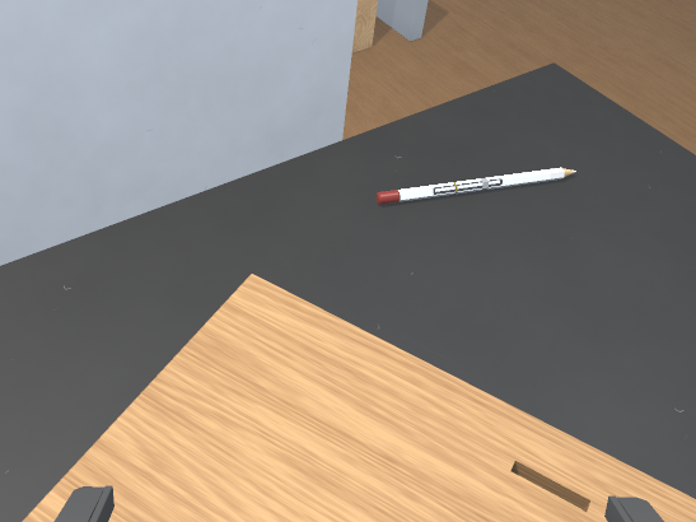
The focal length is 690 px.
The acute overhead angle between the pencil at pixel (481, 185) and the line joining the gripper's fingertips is 16°.
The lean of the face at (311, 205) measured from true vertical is 90°.
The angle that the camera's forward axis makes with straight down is 43°.
